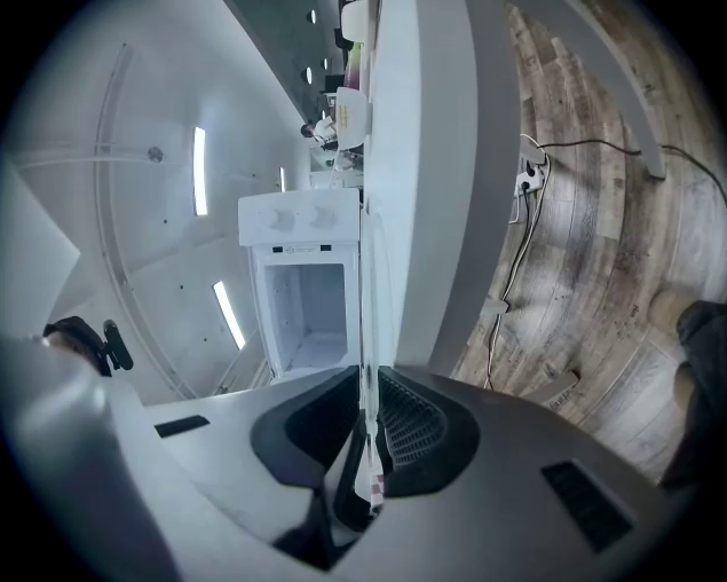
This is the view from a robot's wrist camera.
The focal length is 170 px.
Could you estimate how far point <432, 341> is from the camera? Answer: 8.8 centimeters
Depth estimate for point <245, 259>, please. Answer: 364.2 centimeters
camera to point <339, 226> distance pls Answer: 29.4 centimeters
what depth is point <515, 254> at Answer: 67.6 centimeters
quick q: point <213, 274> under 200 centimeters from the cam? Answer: no
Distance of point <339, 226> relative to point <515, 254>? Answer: 88.3 centimeters
